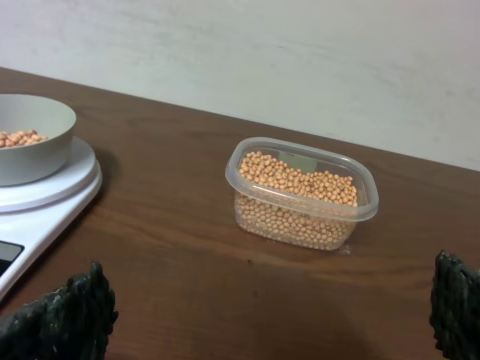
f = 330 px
Report fingertip-to-scale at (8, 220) range. (in cm) Digits only.
=> 29.1
How much more forward travel do the fingers need to be level with the bowl at (5, 166) in cm? Digits only.
=> 17.8
